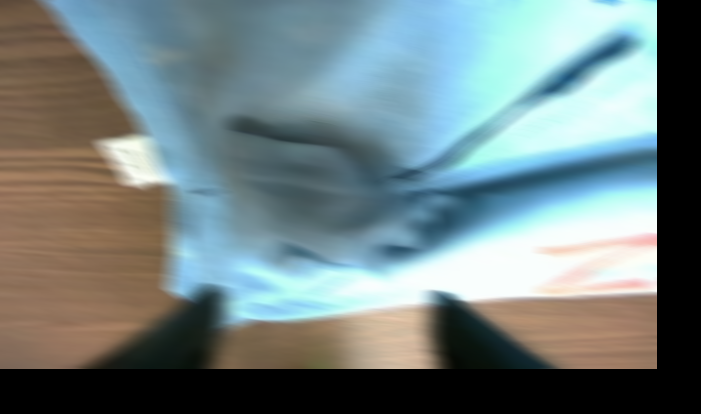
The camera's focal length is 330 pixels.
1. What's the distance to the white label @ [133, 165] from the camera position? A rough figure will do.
The white label @ [133, 165] sits 16 cm from the camera.
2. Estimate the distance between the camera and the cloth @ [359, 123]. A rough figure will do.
The range from the camera to the cloth @ [359, 123] is 13 cm.
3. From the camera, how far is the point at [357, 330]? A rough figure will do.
Measured from the camera, the point at [357, 330] is 25 cm away.
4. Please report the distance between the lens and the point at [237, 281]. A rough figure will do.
The depth of the point at [237, 281] is 19 cm.
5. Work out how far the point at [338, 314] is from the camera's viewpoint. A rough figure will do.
The estimated depth of the point at [338, 314] from the camera is 23 cm.
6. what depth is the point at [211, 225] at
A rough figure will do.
The point at [211, 225] is at a depth of 17 cm.
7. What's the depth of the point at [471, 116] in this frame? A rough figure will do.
The point at [471, 116] is at a depth of 13 cm.
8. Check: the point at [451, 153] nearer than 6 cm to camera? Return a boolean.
False
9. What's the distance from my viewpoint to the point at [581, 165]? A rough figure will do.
From the viewpoint of this photo, the point at [581, 165] is 14 cm away.
